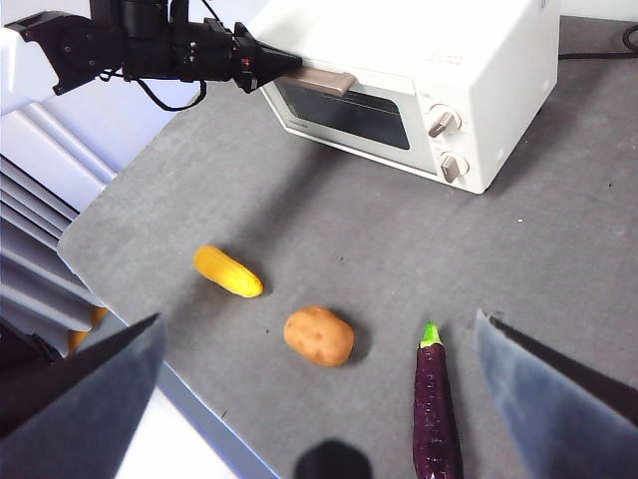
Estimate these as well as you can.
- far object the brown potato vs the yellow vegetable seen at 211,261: The yellow vegetable
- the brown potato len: 8.6 cm
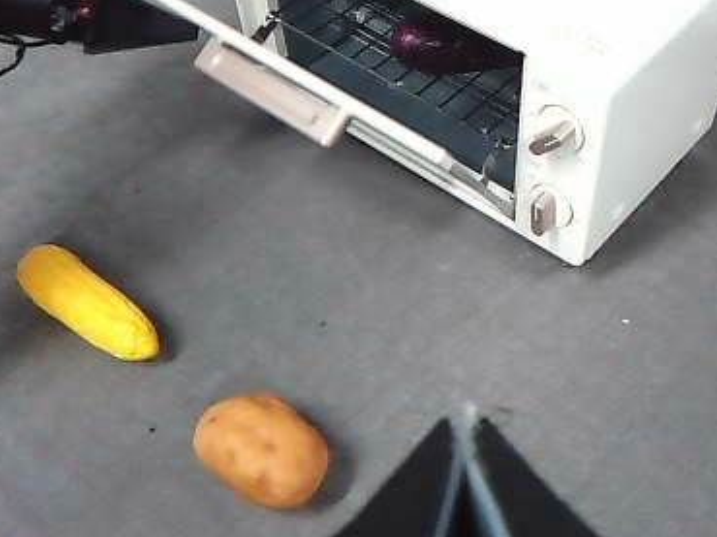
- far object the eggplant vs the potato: The eggplant
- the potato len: 8.8 cm
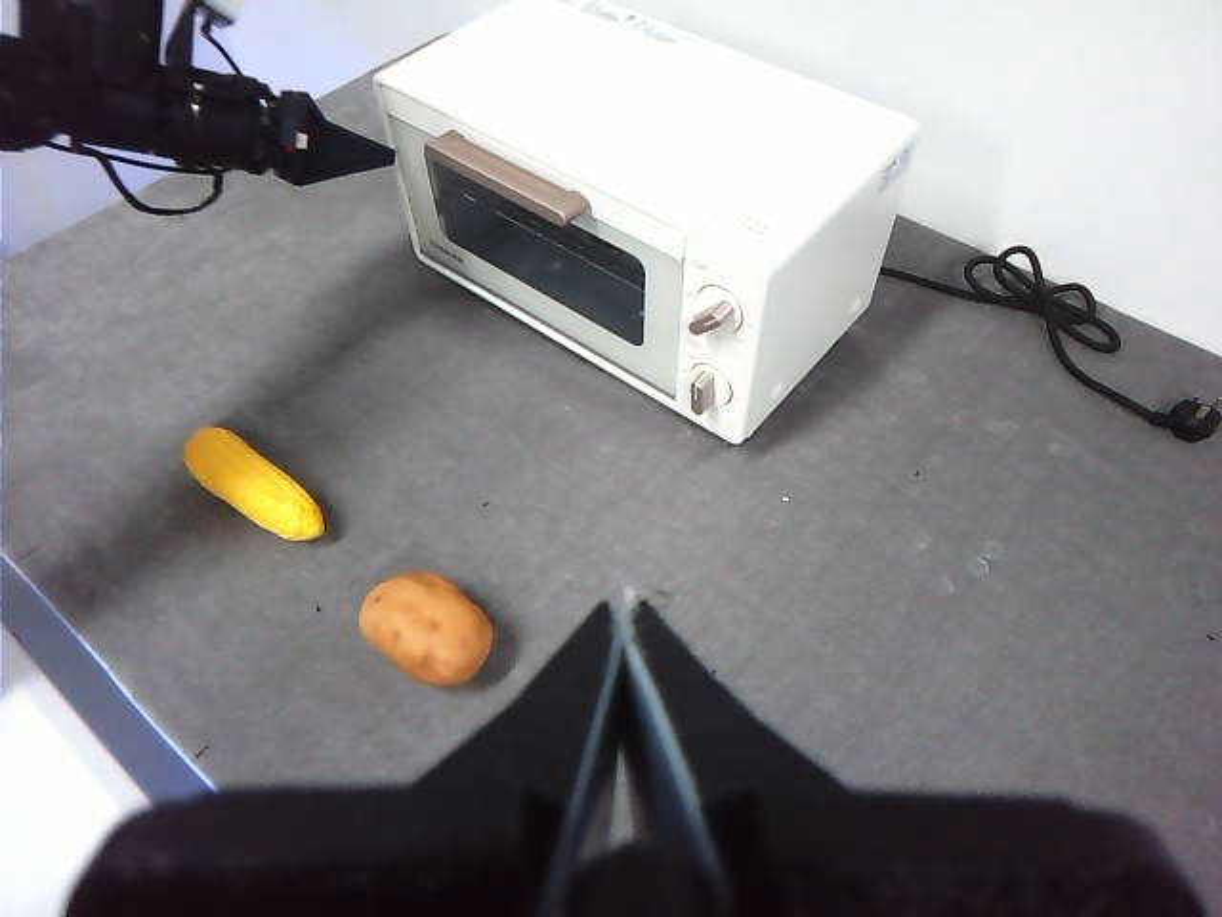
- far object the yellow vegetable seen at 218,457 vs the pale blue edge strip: The yellow vegetable
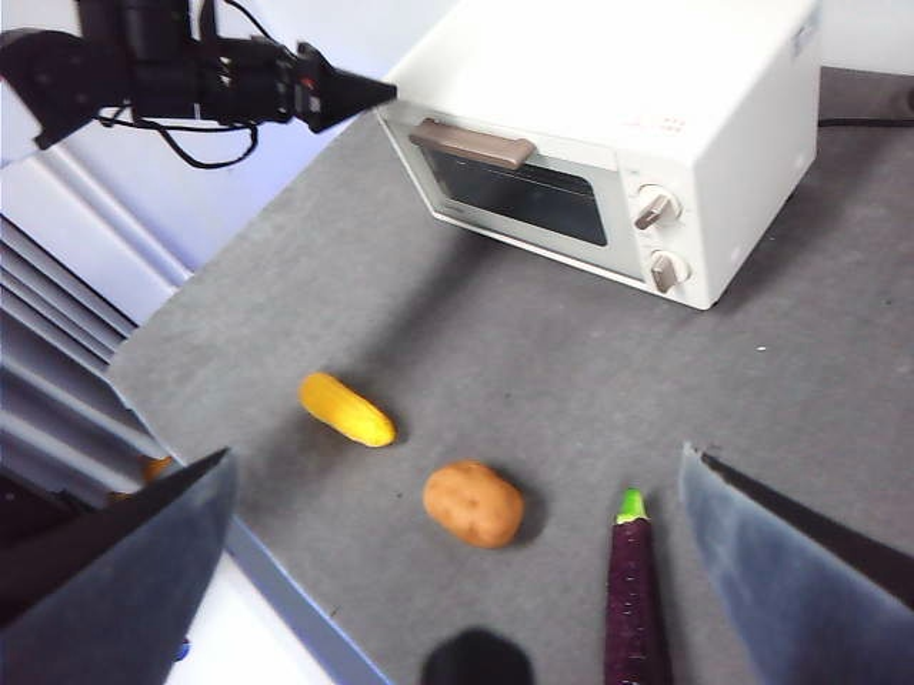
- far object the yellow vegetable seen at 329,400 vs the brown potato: The yellow vegetable
